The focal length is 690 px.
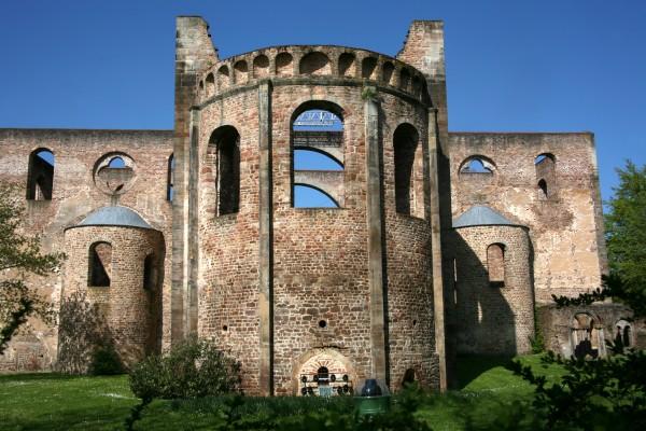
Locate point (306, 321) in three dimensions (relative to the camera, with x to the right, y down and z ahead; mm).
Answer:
(-370, 2354, 15219)

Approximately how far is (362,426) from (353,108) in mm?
13130

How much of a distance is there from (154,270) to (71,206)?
5.51m

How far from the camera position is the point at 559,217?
3098cm

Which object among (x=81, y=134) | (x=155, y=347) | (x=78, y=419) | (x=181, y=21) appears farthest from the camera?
(x=81, y=134)

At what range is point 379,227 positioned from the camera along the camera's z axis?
15.6m

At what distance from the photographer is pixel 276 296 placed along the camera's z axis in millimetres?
15359

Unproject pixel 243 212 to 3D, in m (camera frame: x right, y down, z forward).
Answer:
(-1.85, -0.06, 15.98)

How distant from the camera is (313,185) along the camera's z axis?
34406mm

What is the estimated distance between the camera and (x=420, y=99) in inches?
698

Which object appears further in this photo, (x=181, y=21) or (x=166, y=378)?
(x=181, y=21)

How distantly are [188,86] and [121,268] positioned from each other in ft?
29.1

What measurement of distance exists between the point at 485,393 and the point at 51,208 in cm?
2092

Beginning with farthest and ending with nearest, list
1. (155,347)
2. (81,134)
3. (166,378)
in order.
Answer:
(81,134), (155,347), (166,378)

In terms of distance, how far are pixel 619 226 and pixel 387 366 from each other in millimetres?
21453

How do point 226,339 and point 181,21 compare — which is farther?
point 181,21

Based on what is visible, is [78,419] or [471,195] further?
[471,195]

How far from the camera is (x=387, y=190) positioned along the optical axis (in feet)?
53.1

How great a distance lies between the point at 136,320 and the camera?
80.3ft

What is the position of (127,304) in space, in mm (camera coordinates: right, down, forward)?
(-6944, 3156, 24359)

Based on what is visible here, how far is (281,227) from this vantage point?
615 inches

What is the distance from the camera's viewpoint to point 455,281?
2702 centimetres

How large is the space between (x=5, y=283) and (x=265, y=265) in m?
11.3
